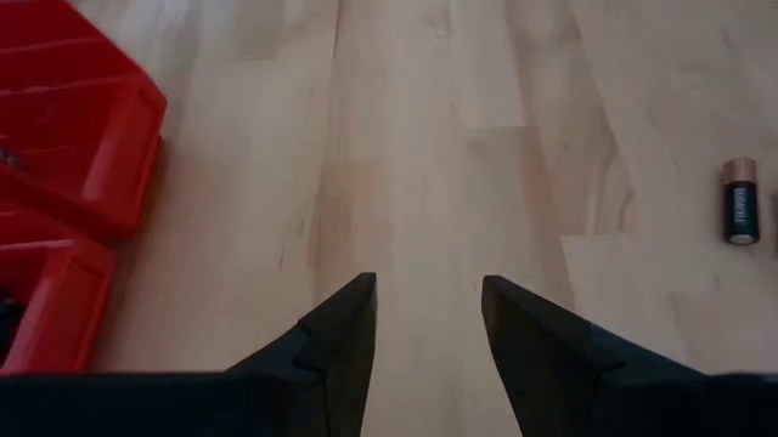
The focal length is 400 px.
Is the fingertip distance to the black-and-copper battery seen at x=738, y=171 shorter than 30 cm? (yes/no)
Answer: Yes
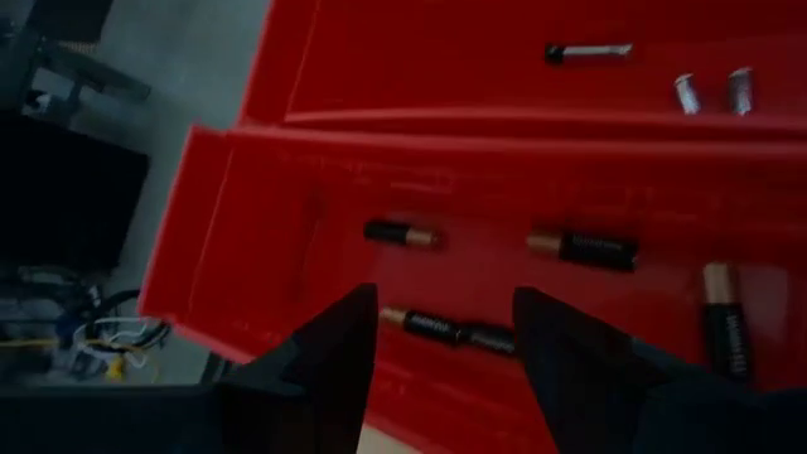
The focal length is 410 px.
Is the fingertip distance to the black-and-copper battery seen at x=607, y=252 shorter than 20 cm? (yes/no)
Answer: Yes
